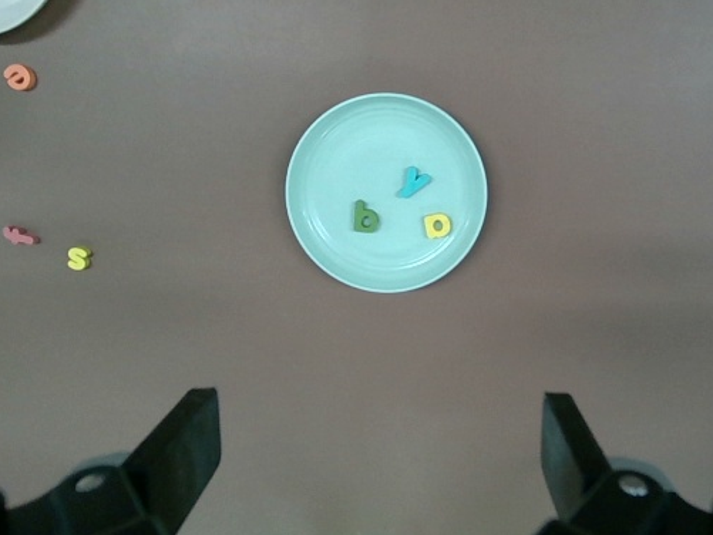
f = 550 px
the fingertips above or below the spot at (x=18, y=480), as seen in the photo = above
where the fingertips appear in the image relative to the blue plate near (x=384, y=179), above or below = below
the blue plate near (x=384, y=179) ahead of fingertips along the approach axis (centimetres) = 40.3
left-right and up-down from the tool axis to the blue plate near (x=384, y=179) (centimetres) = left 2.3, up 3.8
